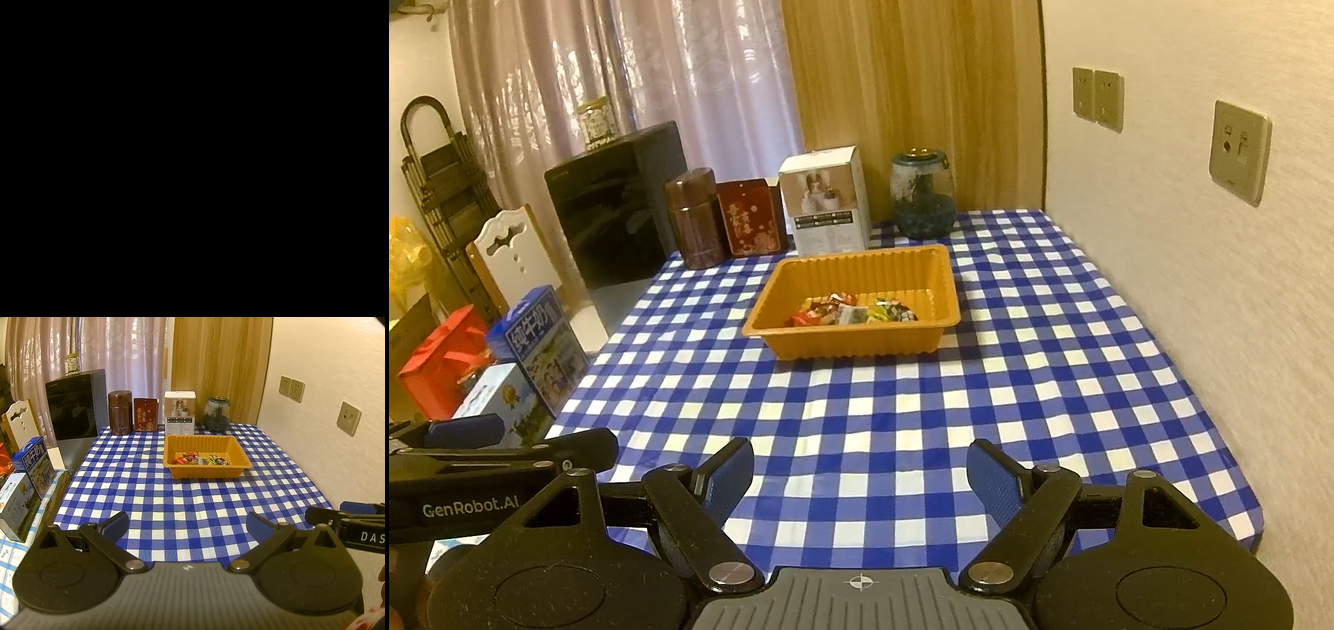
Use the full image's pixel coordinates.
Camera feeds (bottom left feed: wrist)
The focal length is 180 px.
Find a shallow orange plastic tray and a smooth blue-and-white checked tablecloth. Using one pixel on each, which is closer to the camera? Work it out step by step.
Shallow orange plastic tray: pixel (243, 451), depth ≈ 61.0 cm
Smooth blue-and-white checked tablecloth: pixel (153, 495), depth ≈ 50.5 cm
Comparison: 50.5 < 61.0
Answer: smooth blue-and-white checked tablecloth
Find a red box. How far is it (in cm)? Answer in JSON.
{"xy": [145, 417], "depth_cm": 78.3}
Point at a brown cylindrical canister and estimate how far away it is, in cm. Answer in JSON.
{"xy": [120, 412], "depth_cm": 73.2}
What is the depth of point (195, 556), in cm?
35.7
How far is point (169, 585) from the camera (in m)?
0.050
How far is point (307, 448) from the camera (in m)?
0.617
